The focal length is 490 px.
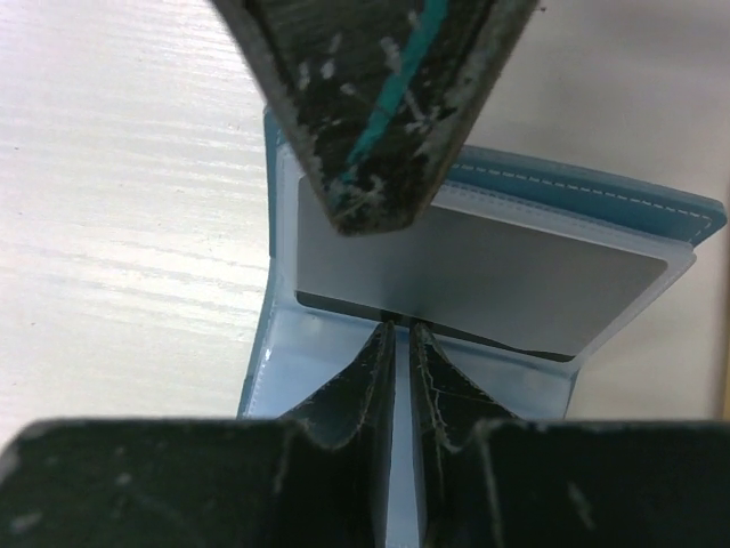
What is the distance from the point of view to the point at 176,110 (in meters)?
0.151

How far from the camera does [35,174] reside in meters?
0.156

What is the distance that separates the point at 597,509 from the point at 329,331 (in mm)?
130

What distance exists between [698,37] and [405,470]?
16.3cm

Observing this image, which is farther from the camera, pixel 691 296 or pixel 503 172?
pixel 691 296

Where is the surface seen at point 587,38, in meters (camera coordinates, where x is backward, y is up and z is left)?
(-0.142, 0.070, -0.067)

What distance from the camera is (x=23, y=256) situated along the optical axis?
0.524ft

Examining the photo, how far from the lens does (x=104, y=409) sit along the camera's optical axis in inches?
6.55

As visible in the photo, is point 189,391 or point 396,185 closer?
point 396,185

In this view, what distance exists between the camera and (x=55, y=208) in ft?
0.515

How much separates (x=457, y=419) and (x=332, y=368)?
0.085 metres

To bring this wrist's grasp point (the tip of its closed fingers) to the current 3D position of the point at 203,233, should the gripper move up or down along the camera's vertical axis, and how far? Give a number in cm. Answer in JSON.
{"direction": "up", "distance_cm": 3.0}

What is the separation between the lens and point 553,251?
107mm

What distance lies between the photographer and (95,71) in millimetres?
150

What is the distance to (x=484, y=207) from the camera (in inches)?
3.98

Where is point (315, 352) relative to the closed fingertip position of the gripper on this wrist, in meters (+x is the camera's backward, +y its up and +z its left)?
(-0.009, -0.007, 0.026)

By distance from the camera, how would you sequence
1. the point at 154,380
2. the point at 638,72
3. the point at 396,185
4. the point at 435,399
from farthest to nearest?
the point at 154,380 → the point at 638,72 → the point at 435,399 → the point at 396,185

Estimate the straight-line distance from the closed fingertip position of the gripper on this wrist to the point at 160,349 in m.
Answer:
0.077

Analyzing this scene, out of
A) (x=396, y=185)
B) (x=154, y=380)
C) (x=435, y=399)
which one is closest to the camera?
(x=396, y=185)

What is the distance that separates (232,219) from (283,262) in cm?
2.6

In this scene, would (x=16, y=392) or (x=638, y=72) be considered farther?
(x=16, y=392)

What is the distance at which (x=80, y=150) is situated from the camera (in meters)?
0.154

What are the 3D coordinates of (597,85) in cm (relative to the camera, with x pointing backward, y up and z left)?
(-14.4, 5.7, -7.0)

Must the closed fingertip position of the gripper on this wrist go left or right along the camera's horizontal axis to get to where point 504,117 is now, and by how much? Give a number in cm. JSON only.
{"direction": "right", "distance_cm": 3.1}

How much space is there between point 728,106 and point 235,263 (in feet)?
0.526

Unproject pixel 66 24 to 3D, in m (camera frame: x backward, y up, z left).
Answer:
(-0.149, 0.072, 0.085)

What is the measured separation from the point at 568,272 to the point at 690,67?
0.087m
